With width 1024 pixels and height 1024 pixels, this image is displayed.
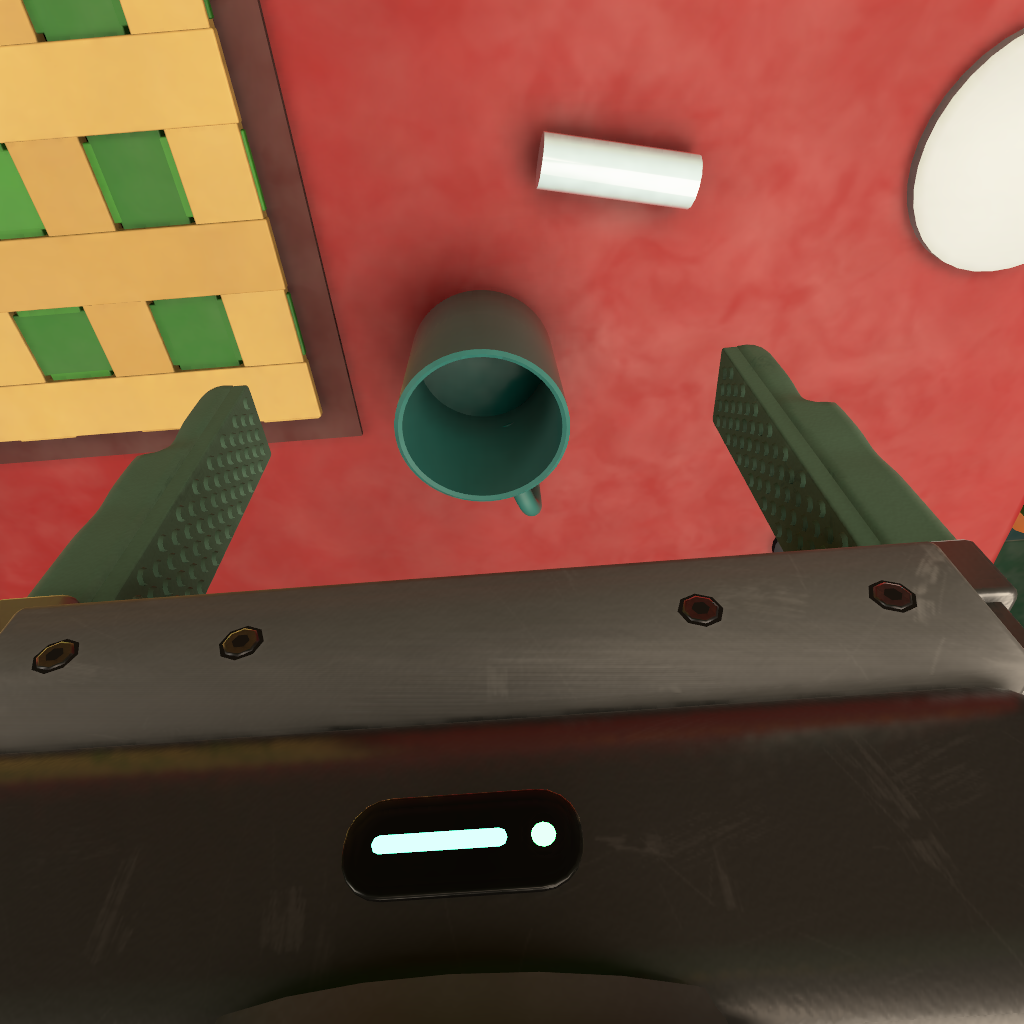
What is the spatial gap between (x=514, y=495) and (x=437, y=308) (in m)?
0.117

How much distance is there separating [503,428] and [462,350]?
0.350 ft

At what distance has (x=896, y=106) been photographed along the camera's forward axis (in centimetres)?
33.6

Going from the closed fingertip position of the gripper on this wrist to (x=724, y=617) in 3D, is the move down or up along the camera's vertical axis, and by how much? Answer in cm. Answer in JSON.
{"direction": "down", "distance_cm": 3.8}

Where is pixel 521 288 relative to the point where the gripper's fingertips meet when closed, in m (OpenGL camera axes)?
(0.012, 0.104, -0.225)

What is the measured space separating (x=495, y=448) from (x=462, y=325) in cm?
8.5

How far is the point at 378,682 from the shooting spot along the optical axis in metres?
0.067

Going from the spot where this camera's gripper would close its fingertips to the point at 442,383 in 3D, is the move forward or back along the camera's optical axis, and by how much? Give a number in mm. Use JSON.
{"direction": "forward", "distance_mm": 253}

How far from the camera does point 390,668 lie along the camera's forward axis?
0.225 ft

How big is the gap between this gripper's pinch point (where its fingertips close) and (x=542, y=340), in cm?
21.1

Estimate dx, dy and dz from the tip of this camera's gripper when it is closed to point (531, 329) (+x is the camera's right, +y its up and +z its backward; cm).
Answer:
(1.7, 7.2, -19.6)

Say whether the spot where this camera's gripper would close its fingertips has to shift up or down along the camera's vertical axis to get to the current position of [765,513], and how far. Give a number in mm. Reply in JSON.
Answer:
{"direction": "down", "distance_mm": 27}

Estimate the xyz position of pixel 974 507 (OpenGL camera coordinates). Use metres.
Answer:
(0.350, 0.003, -0.501)

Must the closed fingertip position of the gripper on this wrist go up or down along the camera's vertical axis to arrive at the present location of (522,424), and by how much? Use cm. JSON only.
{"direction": "up", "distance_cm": 2.7}

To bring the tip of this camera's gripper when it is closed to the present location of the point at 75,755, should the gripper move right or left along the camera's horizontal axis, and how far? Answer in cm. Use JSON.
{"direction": "left", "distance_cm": 3.6}

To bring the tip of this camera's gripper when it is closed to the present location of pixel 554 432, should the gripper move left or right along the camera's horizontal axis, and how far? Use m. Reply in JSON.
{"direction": "right", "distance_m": 0.029}

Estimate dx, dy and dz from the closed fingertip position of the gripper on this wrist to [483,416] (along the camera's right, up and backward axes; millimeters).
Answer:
(-12, 35, -269)

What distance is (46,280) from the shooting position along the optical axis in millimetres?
360

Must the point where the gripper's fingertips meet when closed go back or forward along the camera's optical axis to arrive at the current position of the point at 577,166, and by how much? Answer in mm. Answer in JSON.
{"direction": "forward", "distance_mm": 163}

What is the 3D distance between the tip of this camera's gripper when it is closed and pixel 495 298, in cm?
23.0
